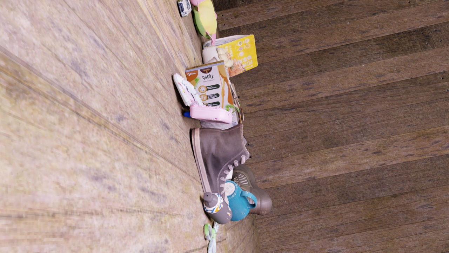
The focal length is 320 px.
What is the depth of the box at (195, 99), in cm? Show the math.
Edges: (173, 79), (231, 122)
Actual size ≈ 16.5 cm
Apparent size = √((231 - 173)² + (122 - 79)²) = 72 px
Distance from the camera = focal length · actual size / apparent size = 320 · 16.5 / 72 = 73.3 cm
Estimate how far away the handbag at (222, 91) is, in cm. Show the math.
Edges: (214, 61), (223, 129)
Actual size ≈ 20.9 cm
Apparent size = √((223 - 214)² + (129 - 61)²) = 69 px
Distance from the camera = focal length · actual size / apparent size = 320 · 20.9 / 69 = 96.9 cm
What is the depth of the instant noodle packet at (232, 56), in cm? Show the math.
Edges: (201, 55), (257, 55)
Actual size ≈ 23.9 cm
Apparent size = 257 - 201 = 56 px
Distance from the camera = focal length · actual size / apparent size = 320 · 23.9 / 56 = 136.6 cm
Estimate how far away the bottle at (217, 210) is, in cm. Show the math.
Edges: (217, 193), (217, 223)
Actual size ≈ 6.6 cm
Apparent size = 223 - 193 = 30 px
Distance from the camera = focal length · actual size / apparent size = 320 · 6.6 / 30 = 70.4 cm
